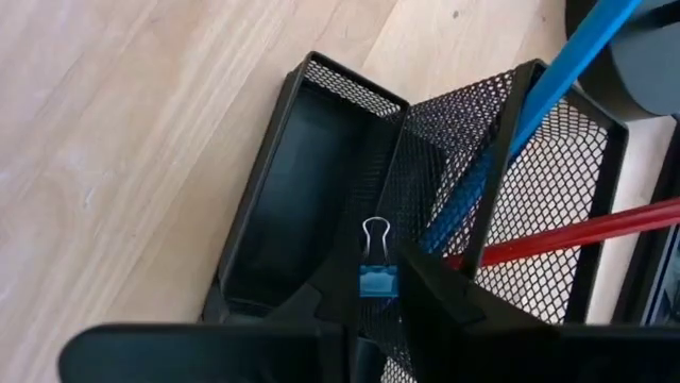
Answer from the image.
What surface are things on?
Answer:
They are on a light wood-grain surface.
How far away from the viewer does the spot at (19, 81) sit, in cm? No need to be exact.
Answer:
13
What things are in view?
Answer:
Black mesh organizer, blue and red pen-like sticks, binder clip, black gripper, dark objects at the right edge
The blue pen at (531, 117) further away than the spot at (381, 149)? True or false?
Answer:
false
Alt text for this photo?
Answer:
A black gripper holds a blue binder clip over a mesh desk organizer with a blue and a red stick in it.
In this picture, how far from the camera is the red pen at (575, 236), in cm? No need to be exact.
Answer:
12
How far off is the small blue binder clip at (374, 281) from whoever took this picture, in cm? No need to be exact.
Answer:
10
